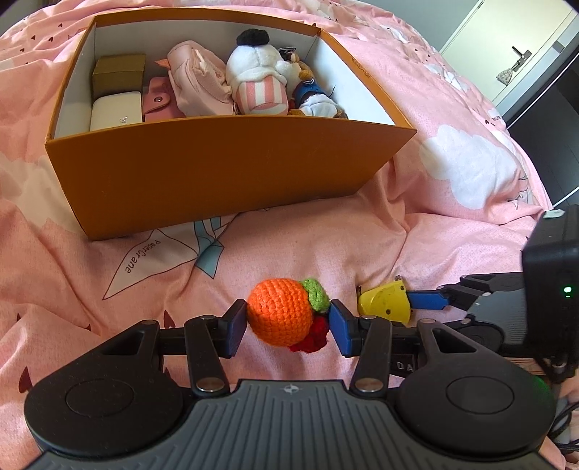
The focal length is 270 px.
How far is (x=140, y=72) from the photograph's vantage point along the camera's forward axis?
0.210 meters

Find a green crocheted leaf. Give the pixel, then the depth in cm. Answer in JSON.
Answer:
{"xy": [315, 293], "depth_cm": 14.6}

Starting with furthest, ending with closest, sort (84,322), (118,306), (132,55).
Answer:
(132,55), (118,306), (84,322)

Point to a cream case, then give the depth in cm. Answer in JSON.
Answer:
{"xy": [115, 110], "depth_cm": 20.8}

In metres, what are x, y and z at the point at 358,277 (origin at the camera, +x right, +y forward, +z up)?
(0.064, 0.248, -0.034)

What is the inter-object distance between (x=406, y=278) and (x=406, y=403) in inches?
9.04

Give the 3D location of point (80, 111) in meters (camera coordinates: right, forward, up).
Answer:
(-0.188, 0.165, 0.116)

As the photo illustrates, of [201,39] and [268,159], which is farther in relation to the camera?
[201,39]

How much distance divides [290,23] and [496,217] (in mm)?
378

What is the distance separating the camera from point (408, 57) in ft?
2.163

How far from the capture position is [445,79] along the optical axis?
29.96 inches

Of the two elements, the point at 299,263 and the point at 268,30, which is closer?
the point at 299,263

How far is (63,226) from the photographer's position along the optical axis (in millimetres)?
160

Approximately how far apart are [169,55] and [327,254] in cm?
28.1

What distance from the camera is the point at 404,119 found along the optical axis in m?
0.235

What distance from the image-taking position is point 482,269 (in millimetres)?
233

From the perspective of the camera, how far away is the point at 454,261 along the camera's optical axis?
260 mm

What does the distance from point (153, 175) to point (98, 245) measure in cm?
9.1

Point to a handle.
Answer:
(522, 59)

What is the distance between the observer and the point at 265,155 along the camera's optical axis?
0.592ft
